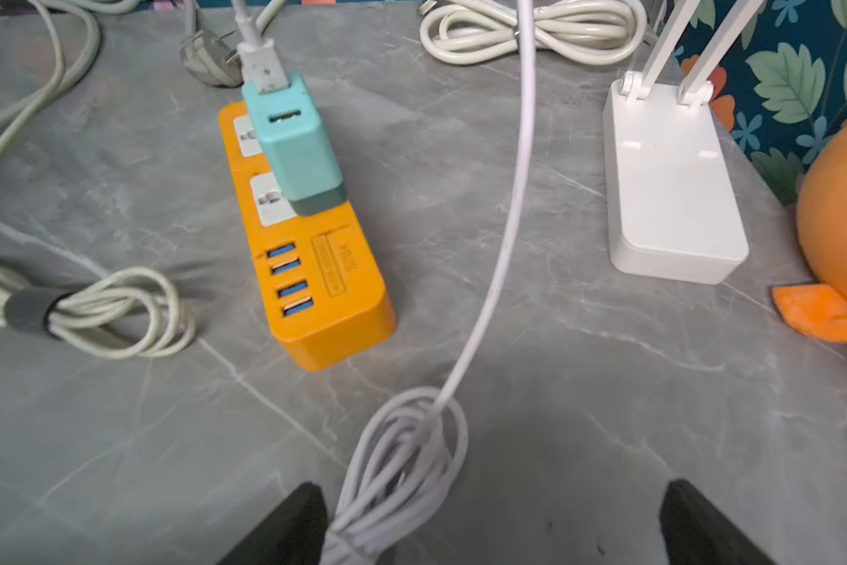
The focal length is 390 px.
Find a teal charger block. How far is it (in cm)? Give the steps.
Pixel: (284, 115)
Edge pixels: (264, 154), (325, 131)
Size in pixels = √((325 - 264)² + (154 - 131)²) = 65 px
True size ≈ 2.6 cm
Distance = focal length · true size / size in pixels = 390 · 2.6 / 65 = 15.6 cm
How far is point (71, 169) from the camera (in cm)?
24.2
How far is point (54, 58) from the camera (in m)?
0.300
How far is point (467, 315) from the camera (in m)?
0.200
